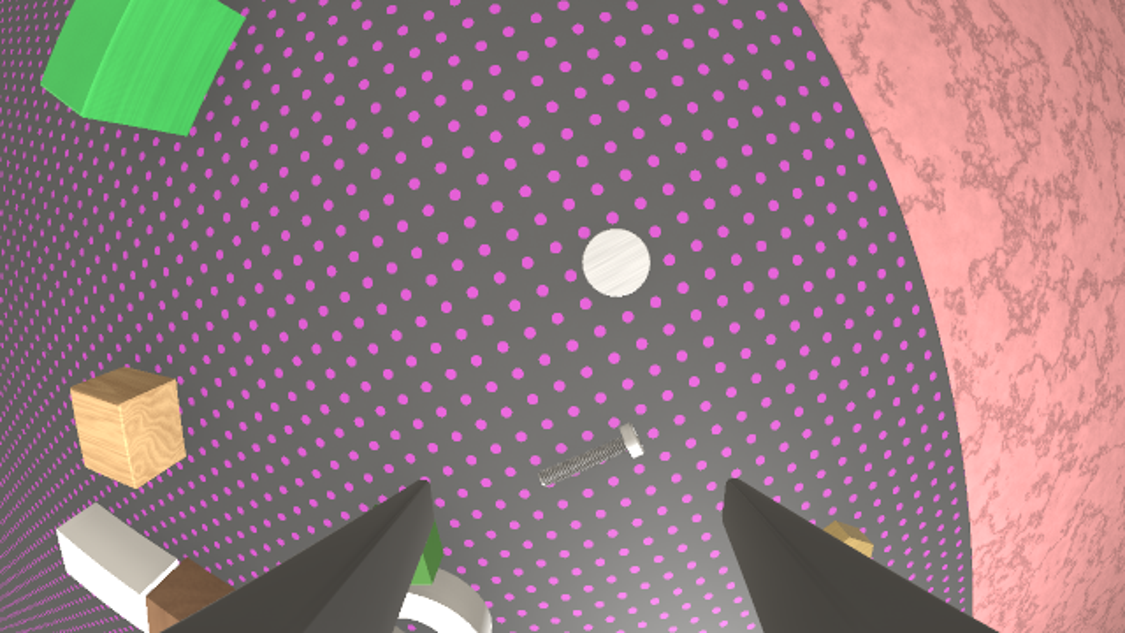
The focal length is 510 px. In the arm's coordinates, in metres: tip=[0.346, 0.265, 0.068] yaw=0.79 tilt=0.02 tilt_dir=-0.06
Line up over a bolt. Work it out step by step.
Bolt: pixel (595, 456)
Where the gripper would land: (576, 446)
Offset right in the image ~ 0.006 m
Offset up in the image ~ -0.001 m
Image right, in the arm's axes = (cos(yaw), sin(yaw)) = (cos(0.79), sin(0.79)) = (0.704, 0.710)
Image up, in the arm's axes = (-sin(yaw), cos(yaw)) = (-0.710, 0.704)
Move = offset right * image right + offset up * image up = 0.006 * (0.704, 0.710) + (-0.001) * (-0.710, 0.704) = (0.005, 0.004) m
New position = tip + move = (0.346, 0.265) + (0.005, 0.004) = (0.351, 0.269) m
Distance to move = sqrt(0.005**2 + 0.004**2) = 0.006 m
Lined up already (within 0.02 m)? 0.006 < 0.02, so yes
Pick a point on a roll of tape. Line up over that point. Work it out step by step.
Roll of tape: pixel (447, 605)
Where the gripper would land: (576, 446)
Offset right in the image ~ -0.046 m
Offset up in the image ~ -0.058 m
Image right, in the arm's axes = (cos(yaw), sin(yaw)) = (cos(0.79), sin(0.79)) = (0.704, 0.710)
Image up, in the arm's axes = (-sin(yaw), cos(yaw)) = (-0.710, 0.704)
Move = offset right * image right + offset up * image up = -0.046 * (0.704, 0.710) + (-0.058) * (-0.710, 0.704) = (0.009, -0.073) m
New position = tip + move = (0.346, 0.265) + (0.009, -0.073) = (0.355, 0.192) m
Distance to move = sqrt(0.009**2 + (-0.073)**2) = 0.074 m
Lined up already (within 0.02 m)? 0.074 >= 0.02, so no
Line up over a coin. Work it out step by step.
Coin: pixel (616, 262)
Where the gripper would land: (576, 446)
Offset right in the image ~ 0.013 m
Offset up in the image ~ 0.062 m
Image right, in the arm's axes = (cos(yaw), sin(yaw)) = (cos(0.79), sin(0.79)) = (0.704, 0.710)
Image up, in the arm's axes = (-sin(yaw), cos(yaw)) = (-0.710, 0.704)
Move = offset right * image right + offset up * image up = 0.013 * (0.704, 0.710) + 0.062 * (-0.710, 0.704) = (-0.035, 0.053) m
New position = tip + move = (0.346, 0.265) + (-0.035, 0.053) = (0.311, 0.318) m
Distance to move = sqrt((-0.035)**2 + 0.053**2) = 0.064 m
Lined up already (within 0.02 m)? 0.064 >= 0.02, so no
